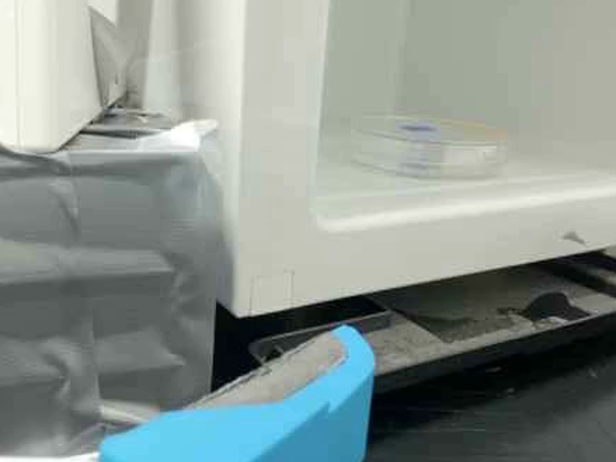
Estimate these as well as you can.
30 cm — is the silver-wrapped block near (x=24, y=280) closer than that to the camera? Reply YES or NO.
YES.
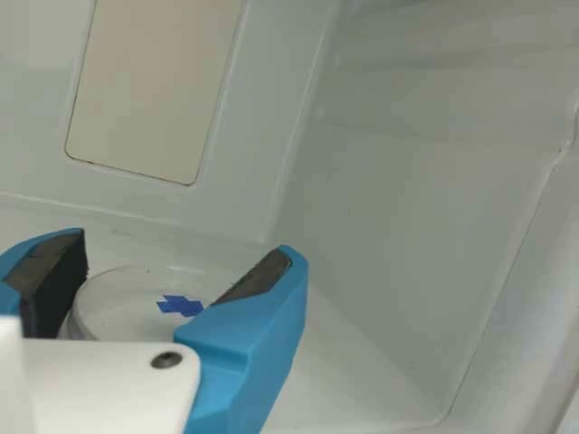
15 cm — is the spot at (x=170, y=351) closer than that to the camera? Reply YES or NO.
YES.
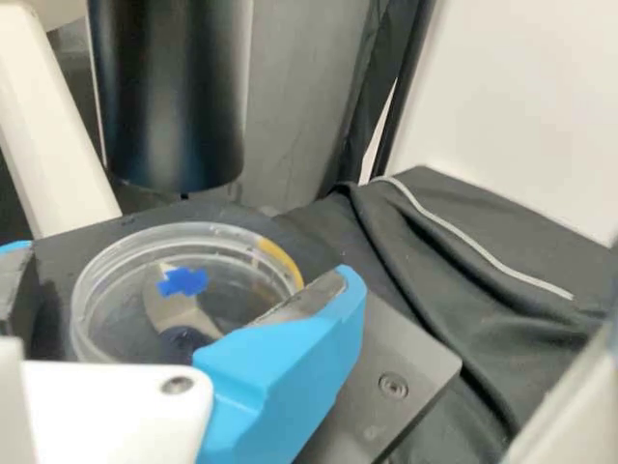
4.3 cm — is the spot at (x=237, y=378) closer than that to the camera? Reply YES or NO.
NO.
